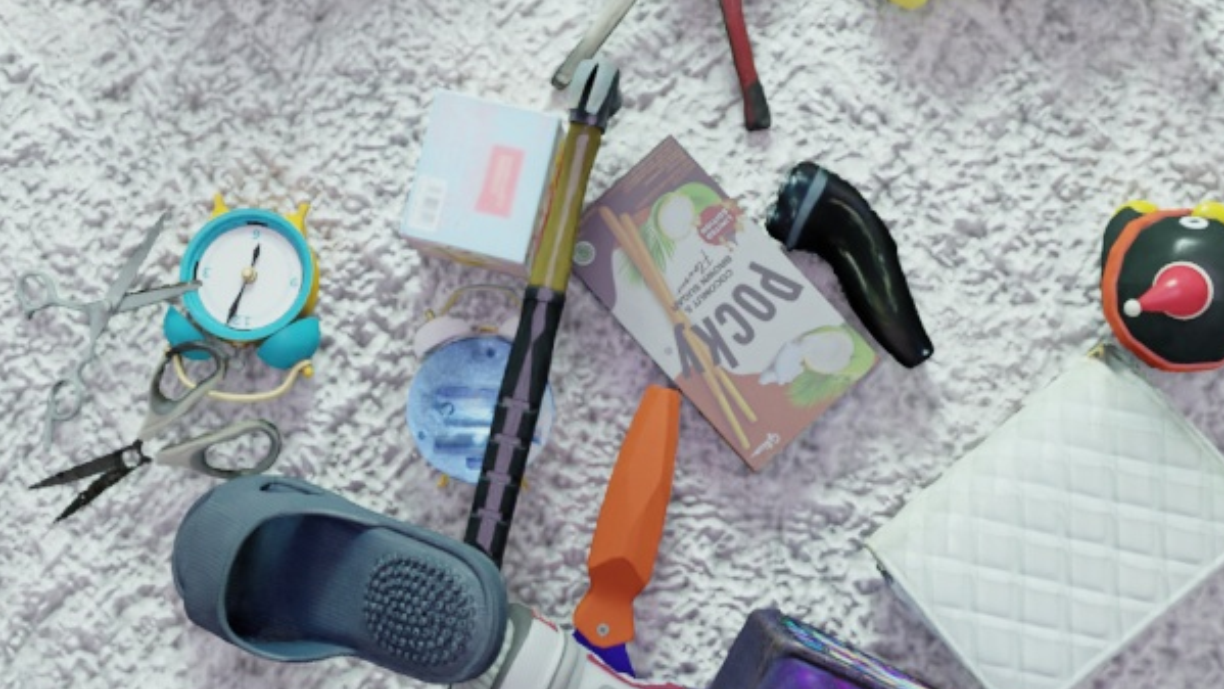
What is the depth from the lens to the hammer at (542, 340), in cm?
107.2
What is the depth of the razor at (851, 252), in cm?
113.0
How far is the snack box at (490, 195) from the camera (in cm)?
113.7
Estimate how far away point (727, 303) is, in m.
1.128
